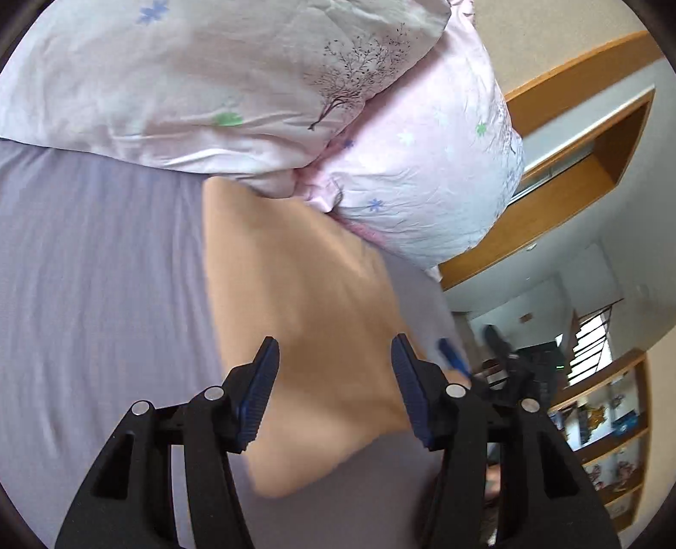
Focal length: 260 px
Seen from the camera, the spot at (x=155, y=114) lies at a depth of 5.9 inches.
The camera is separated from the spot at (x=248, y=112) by 8.0 inches.
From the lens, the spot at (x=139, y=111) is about 5.4 inches away.
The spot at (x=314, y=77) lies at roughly 8.0 inches from the camera.
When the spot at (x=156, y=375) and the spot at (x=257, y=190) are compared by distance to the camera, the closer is the spot at (x=156, y=375).
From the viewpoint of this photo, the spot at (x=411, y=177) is 14.4 inches away.
